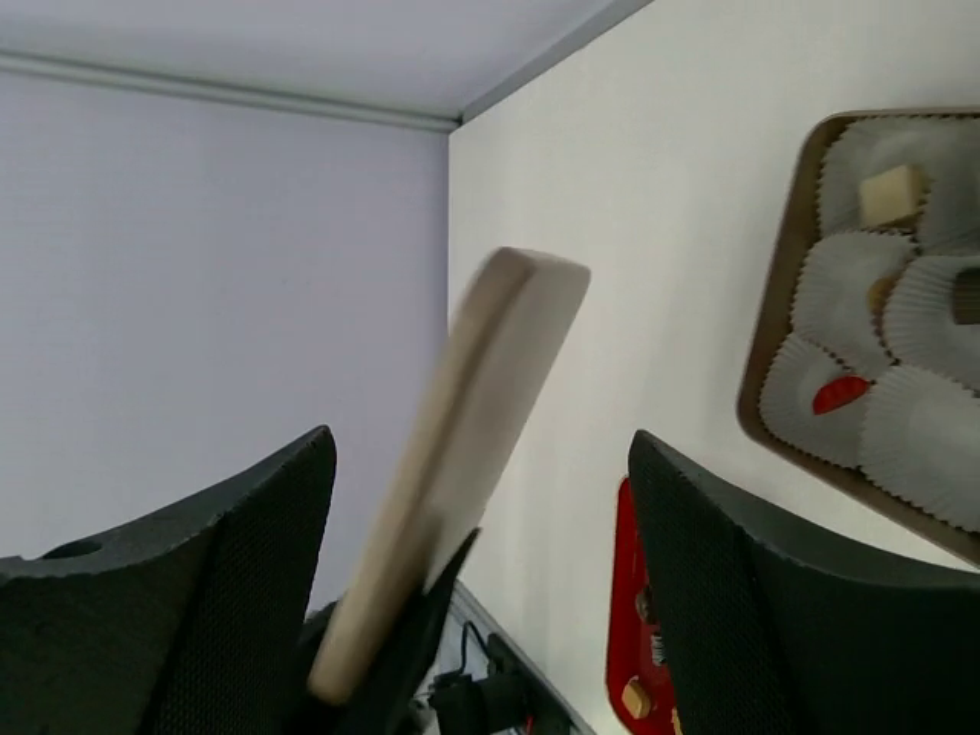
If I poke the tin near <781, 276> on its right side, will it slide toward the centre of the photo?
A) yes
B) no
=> A
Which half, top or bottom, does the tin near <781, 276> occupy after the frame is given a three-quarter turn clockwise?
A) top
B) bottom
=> A
